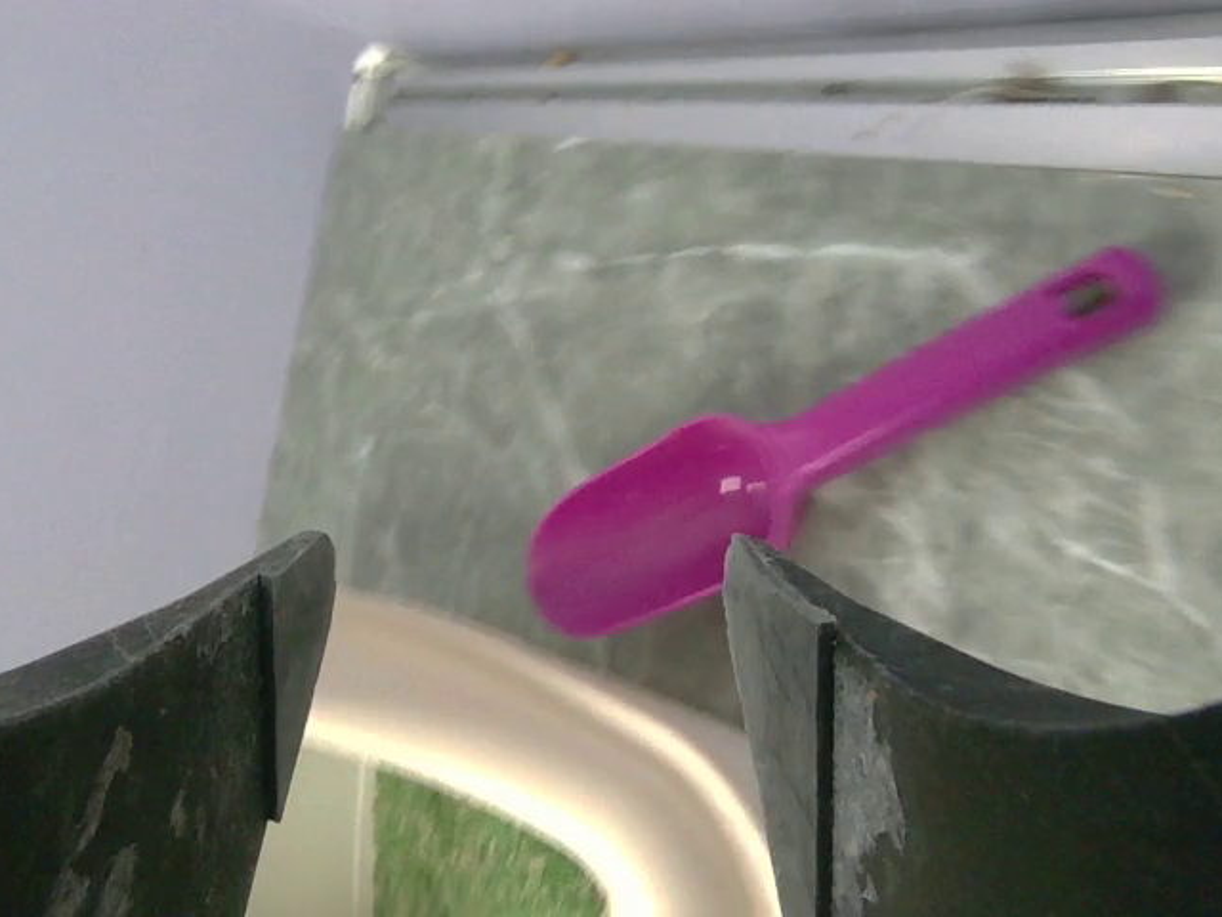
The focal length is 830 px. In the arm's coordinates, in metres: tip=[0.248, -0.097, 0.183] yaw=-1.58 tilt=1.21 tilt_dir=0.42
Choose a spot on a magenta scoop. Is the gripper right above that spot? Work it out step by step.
Magenta scoop: pixel (627, 549)
Going straight down, the gripper lands at: (948, 568)
Gap right in the image ≈ -0.104 m
Gap up in the image ≈ 0.009 m
Image right, in the arm's axes = (cos(yaw), sin(yaw)) = (cos(-1.58), sin(-1.58)) = (-0.009, -1.000)
Image up, in the arm's axes = (-sin(yaw), cos(yaw)) = (1.000, -0.009)
Move = gap right × image right + gap up × image up = -0.104 × (-0.009, -1.000) + 0.009 × (1.000, -0.009) = (0.010, 0.104) m
Goal = tip + move = (0.248, -0.097) + (0.010, 0.104) = (0.258, 0.007) m
Length of the move = √(0.010² + 0.104²) = 0.104 m
Lined up (within 0.02 m)? 0.104 ≥ 0.02, so no
